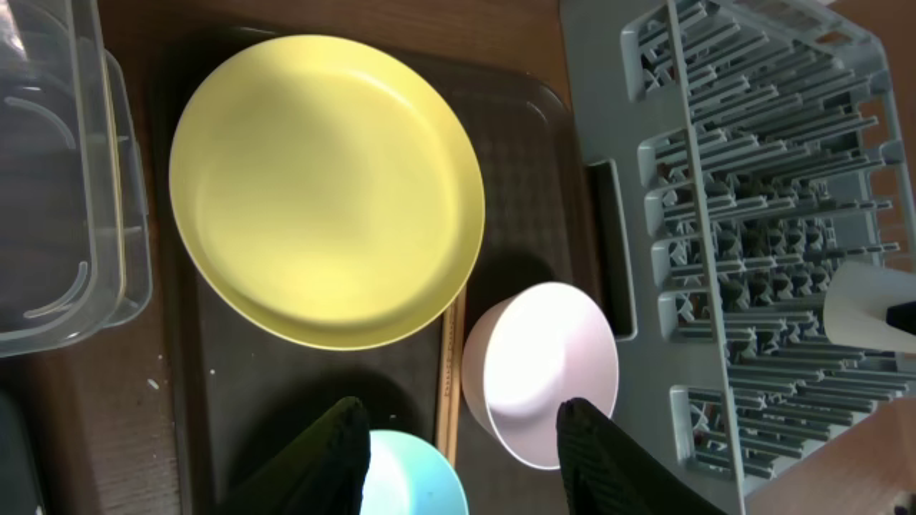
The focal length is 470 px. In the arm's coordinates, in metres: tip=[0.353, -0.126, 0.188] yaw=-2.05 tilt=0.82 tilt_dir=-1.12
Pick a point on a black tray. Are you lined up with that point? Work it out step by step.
Black tray: pixel (259, 384)
Going straight down, the gripper lands at: (268, 368)
Gap right in the image ~ -0.003 m
Gap up in the image ~ -0.009 m
Image right, in the arm's axes = (cos(yaw), sin(yaw)) = (cos(-2.05), sin(-2.05)) = (-0.461, -0.887)
Image up, in the arm's axes = (-sin(yaw), cos(yaw)) = (0.887, -0.461)
Move = gap right * image right + gap up * image up = -0.003 * (-0.461, -0.887) + (-0.009) * (0.887, -0.461) = (-0.007, 0.007) m
Target = tip + move = (0.353, -0.126) + (-0.007, 0.007) = (0.346, -0.119) m
Length of the move = sqrt((-0.007)**2 + 0.007**2) = 0.010 m
Lined up (within 0.02 m)? 0.010 < 0.02, so yes
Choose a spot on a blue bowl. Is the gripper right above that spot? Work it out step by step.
Blue bowl: pixel (411, 487)
Going straight down, the gripper lands at: (268, 368)
Gap right in the image ~ 0.084 m
Gap up in the image ~ -0.070 m
Image right, in the arm's axes = (cos(yaw), sin(yaw)) = (cos(-2.05), sin(-2.05)) = (-0.461, -0.887)
Image up, in the arm's axes = (-sin(yaw), cos(yaw)) = (0.887, -0.461)
Move = gap right * image right + gap up * image up = 0.084 * (-0.461, -0.887) + (-0.070) * (0.887, -0.461) = (-0.101, -0.042) m
Target = tip + move = (0.353, -0.126) + (-0.101, -0.042) = (0.252, -0.168) m
Length of the move = sqrt((-0.101)**2 + (-0.042)**2) = 0.109 m
Lined up (within 0.02 m)? 0.109 >= 0.02, so no
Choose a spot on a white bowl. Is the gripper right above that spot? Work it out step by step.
White bowl: pixel (538, 362)
Going straight down, the gripper lands at: (268, 368)
Gap right in the image ~ 0.191 m
Gap up in the image ~ 0.000 m
Image right, in the arm's axes = (cos(yaw), sin(yaw)) = (cos(-2.05), sin(-2.05)) = (-0.461, -0.887)
Image up, in the arm's axes = (-sin(yaw), cos(yaw)) = (0.887, -0.461)
Move = gap right * image right + gap up * image up = 0.191 * (-0.461, -0.887) + 0.000 * (0.887, -0.461) = (-0.088, -0.169) m
Target = tip + move = (0.353, -0.126) + (-0.088, -0.169) = (0.265, -0.295) m
Length of the move = sqrt((-0.088)**2 + (-0.169)**2) = 0.191 m
Lined up (within 0.02 m)? 0.191 >= 0.02, so no
